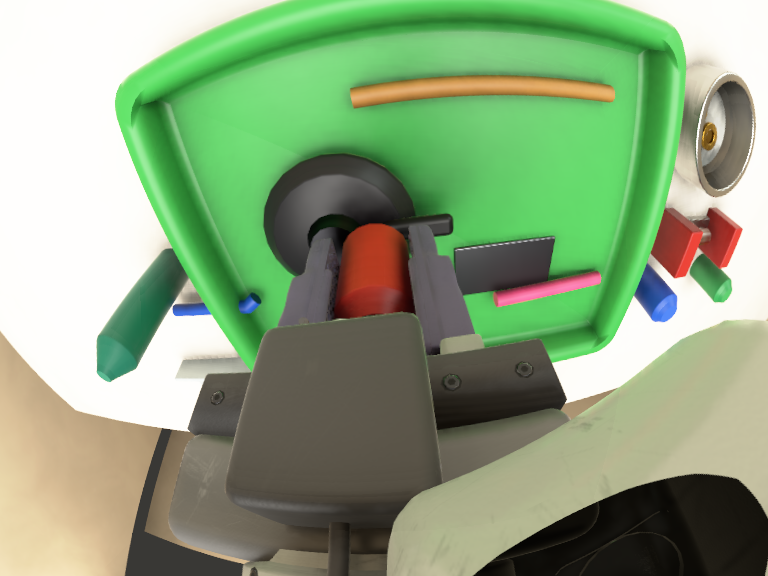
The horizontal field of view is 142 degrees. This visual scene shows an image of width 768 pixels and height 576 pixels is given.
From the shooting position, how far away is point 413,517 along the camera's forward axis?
2.0cm

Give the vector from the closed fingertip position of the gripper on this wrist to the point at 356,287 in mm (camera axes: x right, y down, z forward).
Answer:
(-6, 17, -39)

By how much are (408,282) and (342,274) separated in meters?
0.029

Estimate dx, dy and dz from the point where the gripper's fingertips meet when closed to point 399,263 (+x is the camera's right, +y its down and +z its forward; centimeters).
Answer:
(1.2, 0.6, -2.4)

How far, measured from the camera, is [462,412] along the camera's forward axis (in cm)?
6.1

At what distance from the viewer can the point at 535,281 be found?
22.9 centimetres

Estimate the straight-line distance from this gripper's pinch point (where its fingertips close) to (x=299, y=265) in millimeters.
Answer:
62

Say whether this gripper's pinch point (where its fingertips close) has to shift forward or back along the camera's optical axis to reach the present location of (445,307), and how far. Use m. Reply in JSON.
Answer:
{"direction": "back", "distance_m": 0.058}

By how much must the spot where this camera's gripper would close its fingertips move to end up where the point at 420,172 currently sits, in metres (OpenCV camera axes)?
(0.027, -0.053, 0.020)

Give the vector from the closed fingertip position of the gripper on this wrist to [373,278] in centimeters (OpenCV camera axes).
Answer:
(0.1, 1.3, -3.7)

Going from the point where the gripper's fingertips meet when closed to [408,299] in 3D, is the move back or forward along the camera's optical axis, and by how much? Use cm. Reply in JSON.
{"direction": "back", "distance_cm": 3.7}

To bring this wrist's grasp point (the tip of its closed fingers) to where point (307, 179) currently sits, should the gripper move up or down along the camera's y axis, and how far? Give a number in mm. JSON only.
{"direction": "up", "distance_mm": 43}

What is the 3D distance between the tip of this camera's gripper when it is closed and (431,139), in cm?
7.6

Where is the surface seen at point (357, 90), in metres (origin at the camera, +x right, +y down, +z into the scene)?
(-0.014, -0.101, 0.137)

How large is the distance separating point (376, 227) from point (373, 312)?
0.054 meters

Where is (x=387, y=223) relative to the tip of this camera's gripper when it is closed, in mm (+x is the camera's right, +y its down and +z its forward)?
(7, -20, 18)

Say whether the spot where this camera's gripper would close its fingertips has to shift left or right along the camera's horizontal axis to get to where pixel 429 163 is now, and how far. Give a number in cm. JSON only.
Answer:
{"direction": "right", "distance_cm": 3.2}

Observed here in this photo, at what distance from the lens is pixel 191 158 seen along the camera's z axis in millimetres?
161

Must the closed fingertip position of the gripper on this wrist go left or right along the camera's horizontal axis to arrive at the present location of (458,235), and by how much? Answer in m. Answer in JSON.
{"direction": "right", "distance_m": 0.056}

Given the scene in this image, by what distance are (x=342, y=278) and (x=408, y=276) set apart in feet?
0.092
